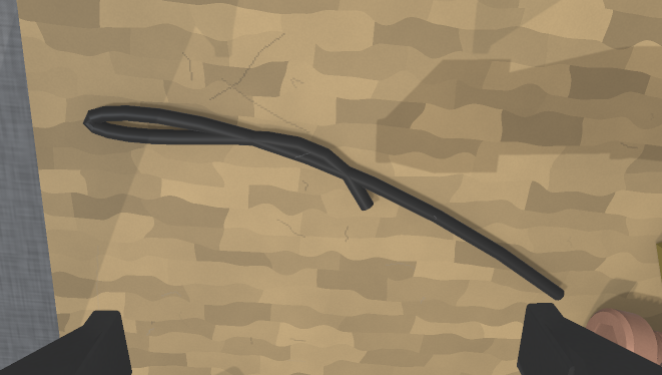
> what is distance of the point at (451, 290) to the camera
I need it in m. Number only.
0.224
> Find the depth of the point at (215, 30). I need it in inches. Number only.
6.9
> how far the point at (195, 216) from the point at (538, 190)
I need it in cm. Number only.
15.3
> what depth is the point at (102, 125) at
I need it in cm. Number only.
18.4
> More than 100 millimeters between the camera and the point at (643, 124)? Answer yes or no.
Yes
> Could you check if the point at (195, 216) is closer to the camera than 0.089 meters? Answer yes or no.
No
